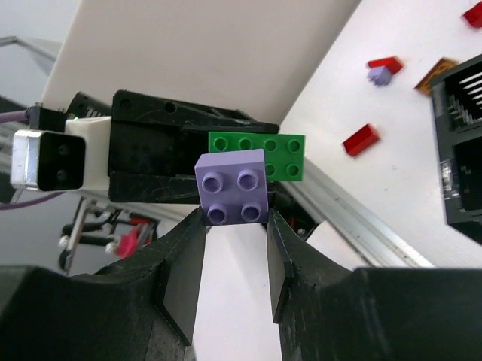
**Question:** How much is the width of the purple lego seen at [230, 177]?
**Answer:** About 0.031 meters

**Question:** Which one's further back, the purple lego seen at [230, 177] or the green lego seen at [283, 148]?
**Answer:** The green lego

